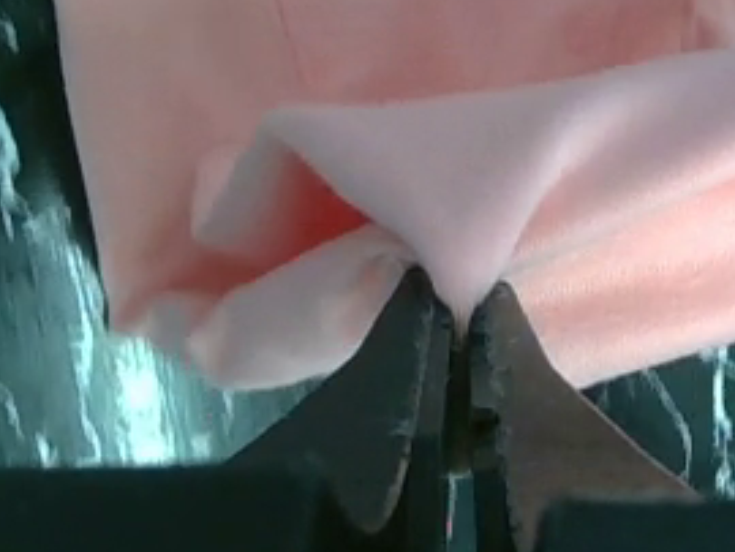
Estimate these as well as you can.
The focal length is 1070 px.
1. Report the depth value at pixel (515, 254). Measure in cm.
15.1 cm
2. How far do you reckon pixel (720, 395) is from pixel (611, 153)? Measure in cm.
25.2 cm
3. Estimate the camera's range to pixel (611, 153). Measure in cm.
16.3 cm
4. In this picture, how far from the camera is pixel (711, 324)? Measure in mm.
187 mm
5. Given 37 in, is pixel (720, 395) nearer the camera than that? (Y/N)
Y
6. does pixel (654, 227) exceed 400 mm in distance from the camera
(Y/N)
N
